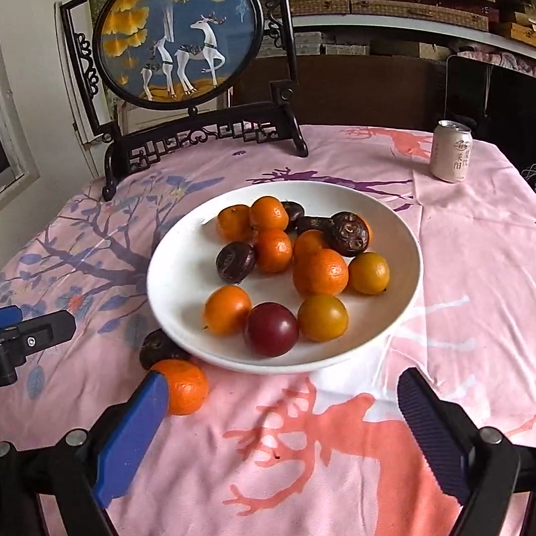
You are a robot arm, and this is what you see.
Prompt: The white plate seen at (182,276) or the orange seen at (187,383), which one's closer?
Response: The orange.

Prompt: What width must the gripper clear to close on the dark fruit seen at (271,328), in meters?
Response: Looks like 0.038 meters.

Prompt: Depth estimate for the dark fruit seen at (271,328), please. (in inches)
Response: It's 8.3 inches away.

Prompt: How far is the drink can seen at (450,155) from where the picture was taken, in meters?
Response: 0.388 meters from the camera.

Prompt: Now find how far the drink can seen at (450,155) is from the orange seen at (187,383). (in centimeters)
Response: Roughly 45.2 centimeters.

